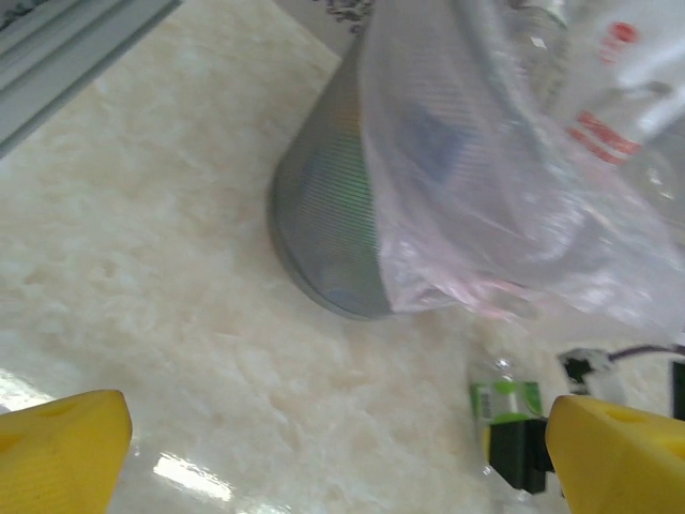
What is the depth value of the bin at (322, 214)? Approximately 31.8 centimeters.
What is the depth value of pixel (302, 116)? Approximately 46.9 centimeters.
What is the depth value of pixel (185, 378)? Approximately 33.4 centimeters.
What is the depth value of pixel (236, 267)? Approximately 38.1 centimeters.
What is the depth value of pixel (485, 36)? Approximately 15.9 centimeters.
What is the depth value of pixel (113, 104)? Approximately 37.0 centimeters.
